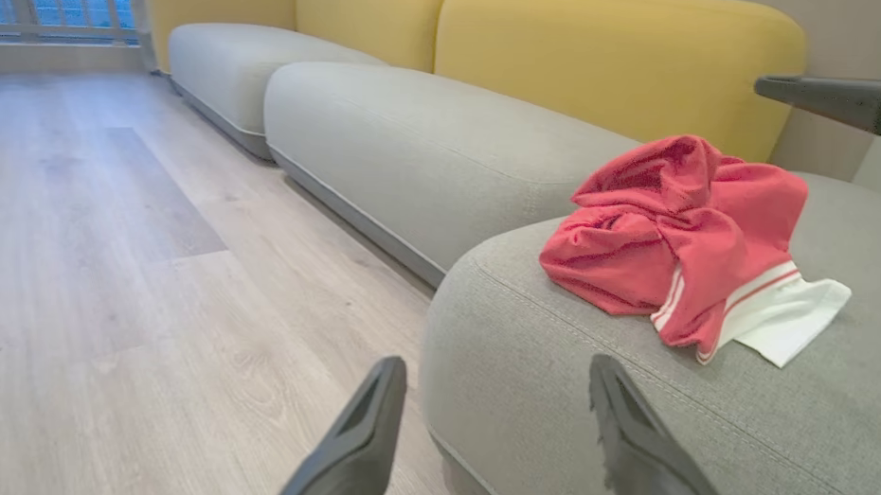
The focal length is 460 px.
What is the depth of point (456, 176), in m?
0.839
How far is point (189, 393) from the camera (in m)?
0.700
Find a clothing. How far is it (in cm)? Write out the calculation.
Location: (674, 225)
Endpoints: (586, 181), (834, 316)
Span in the image = √((834 − 586)² + (316 − 181)²) = 282 px
Real span ≈ 25.4 cm
Distance = focal length × real span ÷ span in the image = 460 × 25.4 ÷ 282 = 41.4 cm
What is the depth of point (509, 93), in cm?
145.9
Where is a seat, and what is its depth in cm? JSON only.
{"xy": [854, 442], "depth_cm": 30.5}
